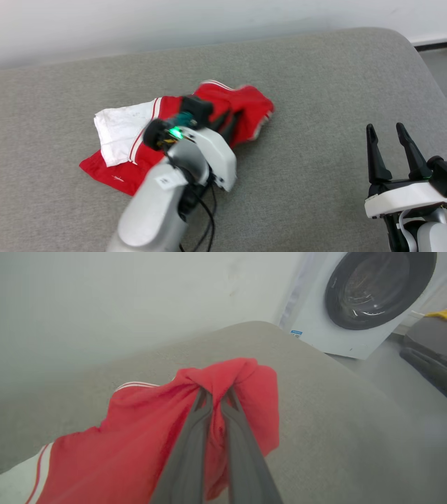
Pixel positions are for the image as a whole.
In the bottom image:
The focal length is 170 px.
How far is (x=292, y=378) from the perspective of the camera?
366 mm

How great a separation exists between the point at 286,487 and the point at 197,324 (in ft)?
1.922

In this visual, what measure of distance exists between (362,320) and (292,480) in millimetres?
979

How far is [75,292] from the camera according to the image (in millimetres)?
362

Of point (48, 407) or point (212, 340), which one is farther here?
point (212, 340)

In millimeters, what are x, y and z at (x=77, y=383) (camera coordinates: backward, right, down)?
(-265, -230, 18)

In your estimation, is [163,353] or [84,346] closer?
[163,353]

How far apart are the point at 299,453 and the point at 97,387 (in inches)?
12.67

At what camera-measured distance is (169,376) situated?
0.303 meters

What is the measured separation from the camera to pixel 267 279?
0.793 metres

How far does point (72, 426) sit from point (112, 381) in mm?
86

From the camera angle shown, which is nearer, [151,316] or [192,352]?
[192,352]

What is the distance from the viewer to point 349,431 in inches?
11.72

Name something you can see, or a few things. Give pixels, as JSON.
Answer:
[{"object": "garment", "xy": [139, 438]}]

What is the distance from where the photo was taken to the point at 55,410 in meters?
0.226

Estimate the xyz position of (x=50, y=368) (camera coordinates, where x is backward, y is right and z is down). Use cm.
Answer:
(-41.4, -43.4, -0.8)

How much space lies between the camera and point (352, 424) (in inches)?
12.22

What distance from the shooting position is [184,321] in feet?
2.006
